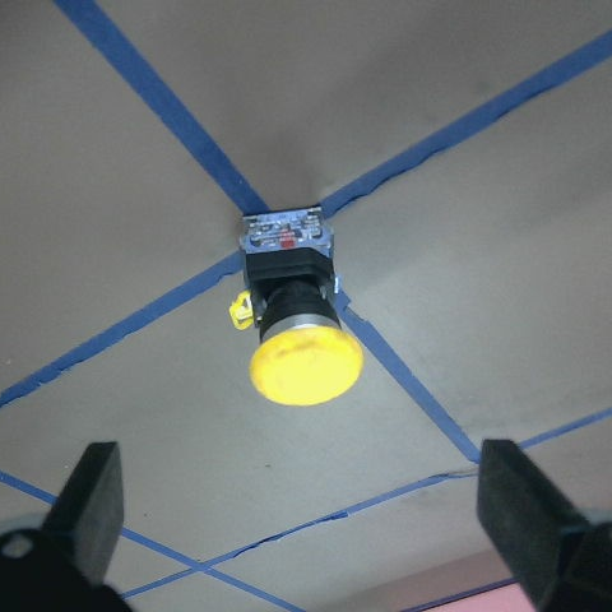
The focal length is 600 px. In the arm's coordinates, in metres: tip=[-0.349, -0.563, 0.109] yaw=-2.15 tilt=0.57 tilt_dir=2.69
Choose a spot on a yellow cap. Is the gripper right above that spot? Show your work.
Yellow cap: pixel (305, 366)
Going straight down, the gripper lands at: (277, 311)
Offset right in the image ≈ 0.008 m
Offset up in the image ≈ -0.014 m
Image right, in the arm's axes = (cos(yaw), sin(yaw)) = (cos(-2.15), sin(-2.15)) = (-0.547, -0.837)
Image up, in the arm's axes = (-sin(yaw), cos(yaw)) = (0.837, -0.547)
Move = offset right × image right + offset up × image up = 0.008 × (-0.547, -0.837) + (-0.014) × (0.837, -0.547) = (-0.016, 0.001) m
Target = tip + move = (-0.349, -0.563) + (-0.016, 0.001) = (-0.365, -0.562) m
Distance to move = √((-0.016)² + 0.001²) = 0.016 m
Lined up (within 0.02 m)? 0.016 < 0.02, so yes
